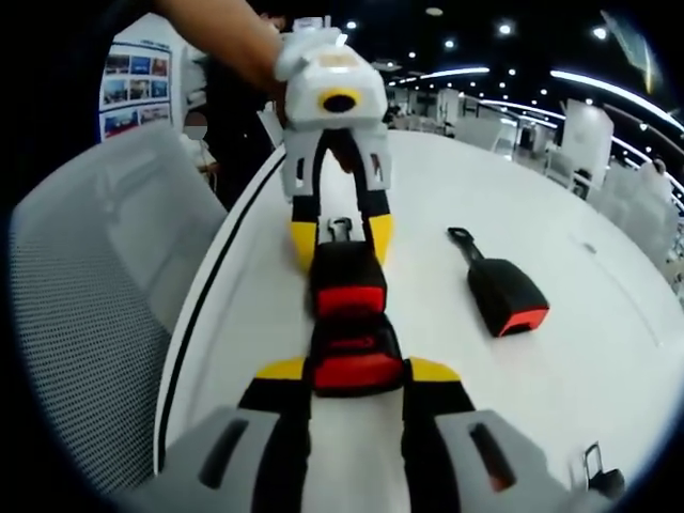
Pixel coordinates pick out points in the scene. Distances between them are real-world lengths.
The estimated distance from the point at <472, 364> to the point at <326, 394> is 9.5 cm.
The point at <407, 165> lies at roughly 52.0 cm from the camera.
The distance between the lens and the point at <472, 364> is 12.2 cm.
Looking at the point at <357, 415> and the point at <336, 305>, what sits nearer the lens is the point at <357, 415>.
The point at <278, 259> has a depth from the camera of 21.2 cm.
The distance from the camera to the point at <326, 394> comes out to 10.8 cm.
